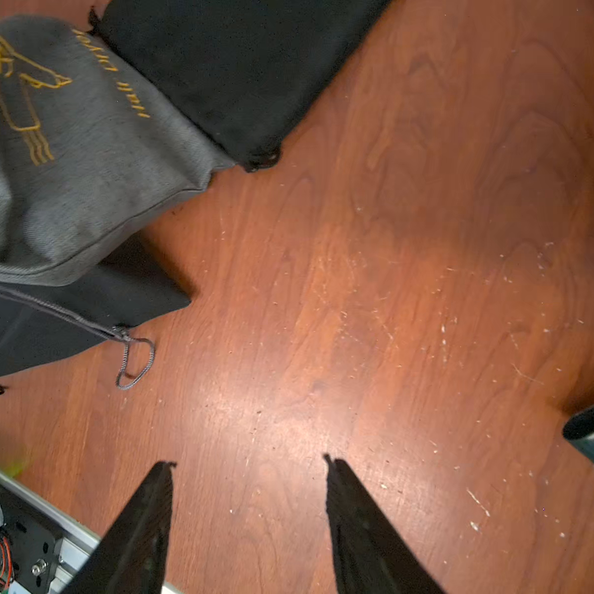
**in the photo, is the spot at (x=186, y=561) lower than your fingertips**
yes

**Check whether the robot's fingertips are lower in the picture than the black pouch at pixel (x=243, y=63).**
yes

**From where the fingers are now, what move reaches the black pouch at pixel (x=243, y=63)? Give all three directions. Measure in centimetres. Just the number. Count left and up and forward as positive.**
(0.8, 11.9, 23.2)

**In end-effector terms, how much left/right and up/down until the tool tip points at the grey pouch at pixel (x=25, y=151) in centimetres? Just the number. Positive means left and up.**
(13.7, 6.9)

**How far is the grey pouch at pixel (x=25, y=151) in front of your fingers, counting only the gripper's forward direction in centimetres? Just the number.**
15.0

